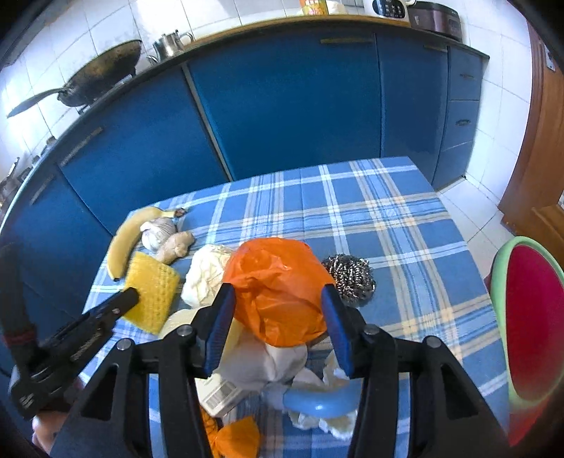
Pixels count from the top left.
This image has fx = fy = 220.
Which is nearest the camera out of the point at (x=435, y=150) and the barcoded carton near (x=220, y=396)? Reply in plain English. Of the point at (x=435, y=150) and the barcoded carton near (x=220, y=396), the lower depth value goes to the barcoded carton near (x=220, y=396).
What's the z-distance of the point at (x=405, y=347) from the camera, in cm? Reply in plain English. The point at (x=405, y=347) is at a depth of 6.9 cm.
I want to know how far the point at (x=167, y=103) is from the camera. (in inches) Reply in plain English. The camera is separated from the point at (x=167, y=103) by 13.2 in.
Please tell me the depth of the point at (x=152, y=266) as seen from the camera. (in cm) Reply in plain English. From the lens, the point at (x=152, y=266) is about 19.9 cm away.
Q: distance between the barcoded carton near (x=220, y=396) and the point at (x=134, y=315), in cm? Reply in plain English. From the barcoded carton near (x=220, y=396) to the point at (x=134, y=315) it is 11.8 cm.
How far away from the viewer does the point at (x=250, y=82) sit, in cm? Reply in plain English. The point at (x=250, y=82) sits 36.7 cm from the camera.
